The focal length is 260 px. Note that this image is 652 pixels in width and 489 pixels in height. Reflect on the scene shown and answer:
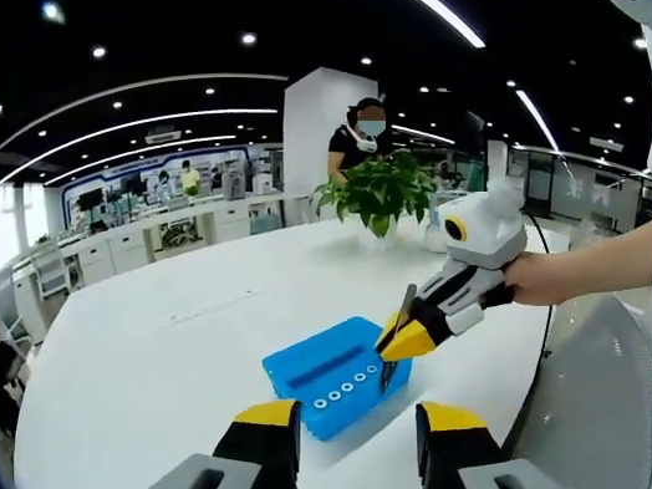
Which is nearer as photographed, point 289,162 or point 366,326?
point 366,326

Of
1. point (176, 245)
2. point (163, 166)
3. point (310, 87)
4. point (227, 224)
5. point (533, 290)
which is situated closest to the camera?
point (533, 290)

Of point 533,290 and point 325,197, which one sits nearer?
point 533,290

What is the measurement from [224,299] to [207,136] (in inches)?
211.59

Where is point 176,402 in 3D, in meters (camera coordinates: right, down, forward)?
(-0.222, 0.209, 0.277)

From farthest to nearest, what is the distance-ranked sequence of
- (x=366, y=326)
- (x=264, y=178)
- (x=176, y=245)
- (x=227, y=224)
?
(x=176, y=245) > (x=264, y=178) > (x=227, y=224) > (x=366, y=326)

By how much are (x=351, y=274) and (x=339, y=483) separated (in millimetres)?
535

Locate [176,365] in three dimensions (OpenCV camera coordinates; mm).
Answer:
(-260, 189, 355)

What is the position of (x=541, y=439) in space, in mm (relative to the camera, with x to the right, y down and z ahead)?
(246, 225, 161)

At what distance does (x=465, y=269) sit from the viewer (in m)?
0.234

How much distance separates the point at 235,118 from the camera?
484.3 cm

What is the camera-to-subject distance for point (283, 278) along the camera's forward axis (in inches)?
26.89

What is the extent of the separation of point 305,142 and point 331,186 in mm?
2551

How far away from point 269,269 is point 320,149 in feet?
8.054

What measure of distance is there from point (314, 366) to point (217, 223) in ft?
8.265

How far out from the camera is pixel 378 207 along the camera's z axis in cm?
76.1

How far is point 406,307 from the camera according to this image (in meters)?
0.228

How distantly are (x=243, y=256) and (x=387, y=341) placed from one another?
2.460 feet

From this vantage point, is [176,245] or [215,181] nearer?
[176,245]

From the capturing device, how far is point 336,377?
324mm

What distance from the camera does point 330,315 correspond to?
1.619ft

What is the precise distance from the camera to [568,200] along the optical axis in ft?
12.009

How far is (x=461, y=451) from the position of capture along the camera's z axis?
51 mm
